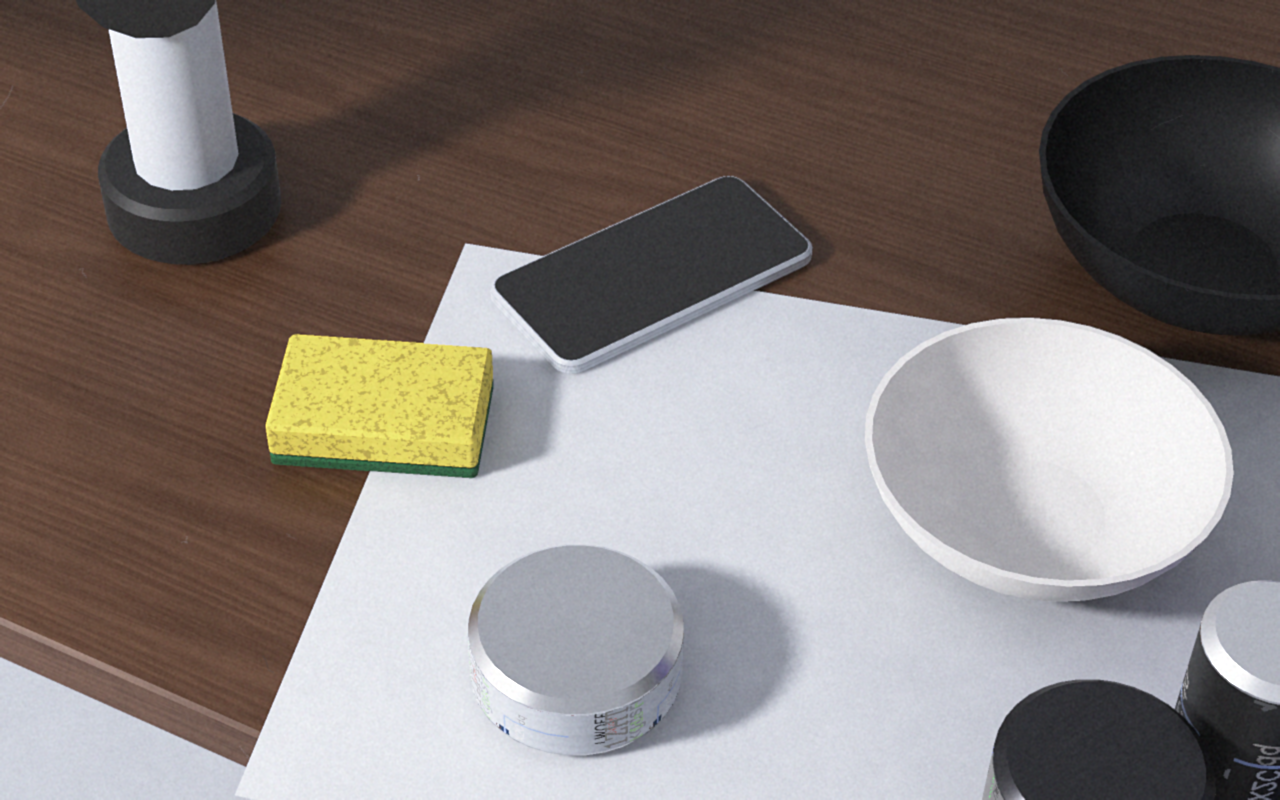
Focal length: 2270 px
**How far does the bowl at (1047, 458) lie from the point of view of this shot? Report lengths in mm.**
The z-distance from the camera to the bowl at (1047, 458) is 995 millimetres.

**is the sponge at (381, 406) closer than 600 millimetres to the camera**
Nope

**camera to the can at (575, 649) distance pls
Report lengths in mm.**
Along the camera's viewing axis, the can at (575, 649) is 879 millimetres out.

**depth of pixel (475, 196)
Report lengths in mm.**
The distance between the lens and pixel (475, 196) is 1119 millimetres.

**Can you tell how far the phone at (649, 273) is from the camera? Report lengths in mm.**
The camera sees the phone at (649, 273) at a depth of 1068 millimetres.

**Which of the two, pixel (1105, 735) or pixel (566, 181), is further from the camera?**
Between pixel (1105, 735) and pixel (566, 181), the greater distance from the camera belongs to pixel (566, 181).

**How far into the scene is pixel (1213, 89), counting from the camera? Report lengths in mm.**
Along the camera's viewing axis, pixel (1213, 89) is 1113 millimetres out.

